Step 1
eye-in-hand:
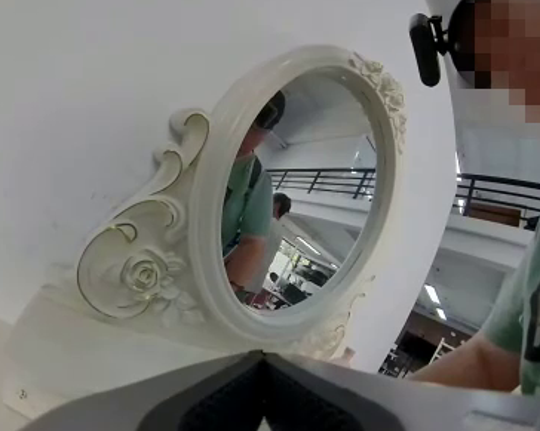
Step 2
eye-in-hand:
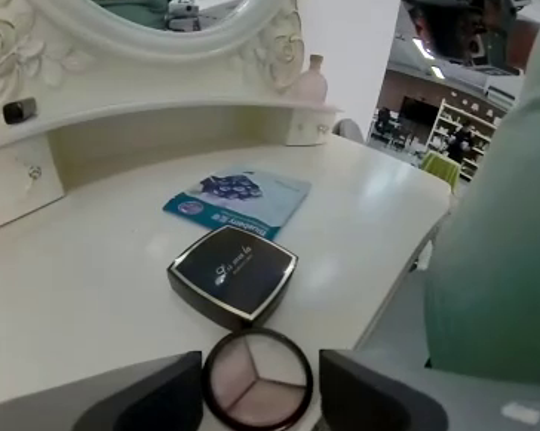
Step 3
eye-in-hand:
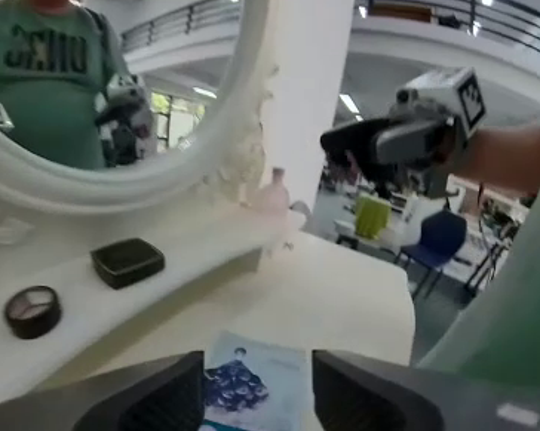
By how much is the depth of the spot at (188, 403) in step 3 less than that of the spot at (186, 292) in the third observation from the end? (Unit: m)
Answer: 0.25 m
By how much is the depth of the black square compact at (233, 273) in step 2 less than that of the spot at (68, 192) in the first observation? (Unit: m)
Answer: 0.10 m
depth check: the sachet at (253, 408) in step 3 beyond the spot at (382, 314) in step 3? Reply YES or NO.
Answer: NO
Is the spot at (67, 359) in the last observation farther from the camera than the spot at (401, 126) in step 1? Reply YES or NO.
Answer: NO
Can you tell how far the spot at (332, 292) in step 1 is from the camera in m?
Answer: ~0.55 m
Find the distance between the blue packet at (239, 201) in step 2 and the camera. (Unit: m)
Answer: ~0.24 m
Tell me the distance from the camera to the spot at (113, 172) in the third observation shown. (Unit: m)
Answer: ~0.24 m
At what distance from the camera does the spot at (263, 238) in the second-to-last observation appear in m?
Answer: ~0.16 m
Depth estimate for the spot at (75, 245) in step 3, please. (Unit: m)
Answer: ~0.21 m
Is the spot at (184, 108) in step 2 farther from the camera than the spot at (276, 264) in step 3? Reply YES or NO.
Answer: NO
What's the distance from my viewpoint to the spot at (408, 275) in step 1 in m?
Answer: ~0.88 m
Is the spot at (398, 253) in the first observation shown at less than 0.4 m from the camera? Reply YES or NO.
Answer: NO
